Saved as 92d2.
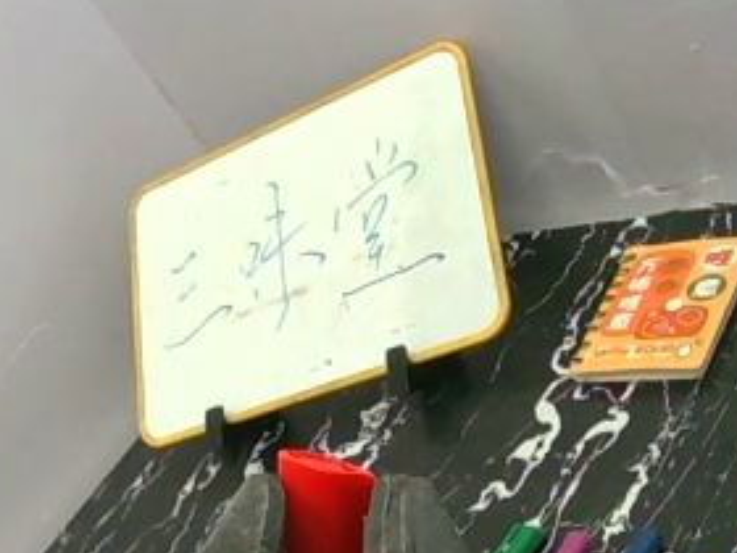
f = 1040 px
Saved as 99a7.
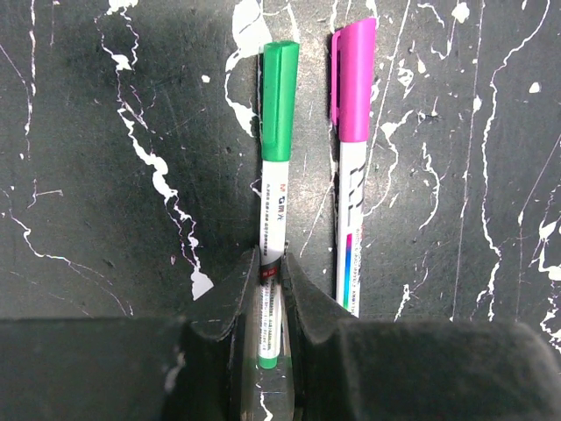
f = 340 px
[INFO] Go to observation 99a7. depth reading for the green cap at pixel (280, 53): 109mm
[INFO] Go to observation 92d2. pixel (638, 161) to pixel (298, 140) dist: 235mm
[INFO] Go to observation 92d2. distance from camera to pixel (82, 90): 856mm
